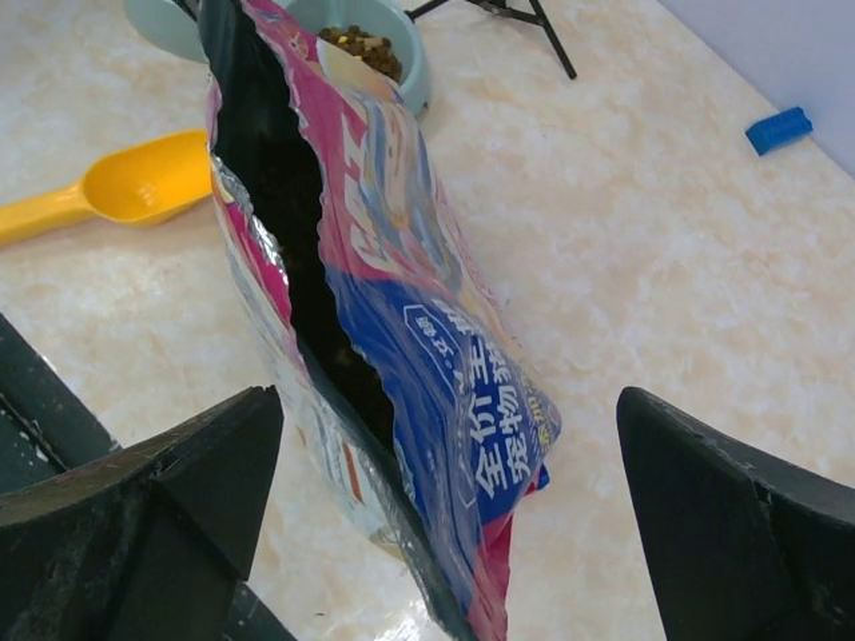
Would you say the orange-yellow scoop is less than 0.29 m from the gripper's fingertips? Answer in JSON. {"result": false}
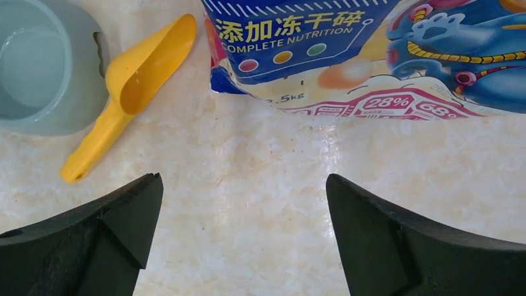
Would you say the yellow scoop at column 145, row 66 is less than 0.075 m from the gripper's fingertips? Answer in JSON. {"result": false}
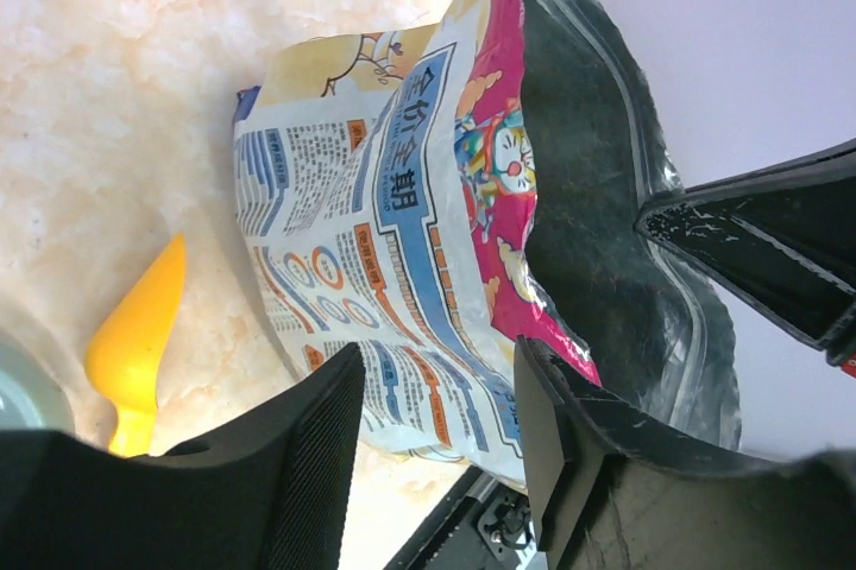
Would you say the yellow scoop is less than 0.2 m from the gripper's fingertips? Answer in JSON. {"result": false}
